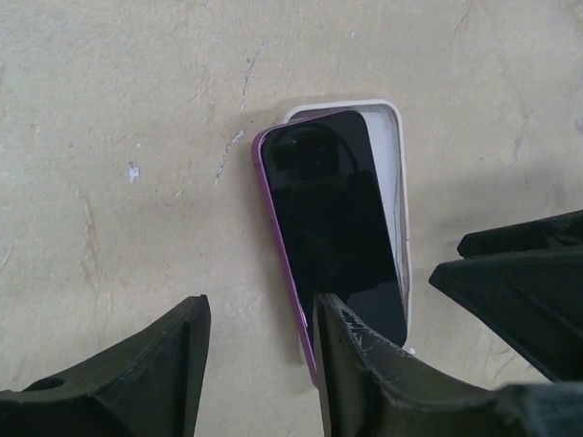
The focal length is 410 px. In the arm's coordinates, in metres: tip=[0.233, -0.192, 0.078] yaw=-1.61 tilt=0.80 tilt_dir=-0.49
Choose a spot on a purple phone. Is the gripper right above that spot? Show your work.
Purple phone: at (313, 158)
Going straight down, the gripper lands at: (212, 266)
Gap right in the image ~ 0.049 m
Gap up in the image ~ 0.055 m
Image right, in the arm's axes = (cos(yaw), sin(yaw)) = (cos(-1.61), sin(-1.61)) = (-0.039, -0.999)
Image up, in the arm's axes = (-sin(yaw), cos(yaw)) = (0.999, -0.039)
Move = gap right * image right + gap up * image up = 0.049 * (-0.039, -0.999) + 0.055 * (0.999, -0.039) = (0.053, -0.051) m
New position = tip + move = (0.233, -0.192) + (0.053, -0.051) = (0.286, -0.243) m
Distance to move = sqrt(0.053**2 + (-0.051)**2) = 0.074 m
Lined up (within 0.02 m)? 0.074 >= 0.02, so no
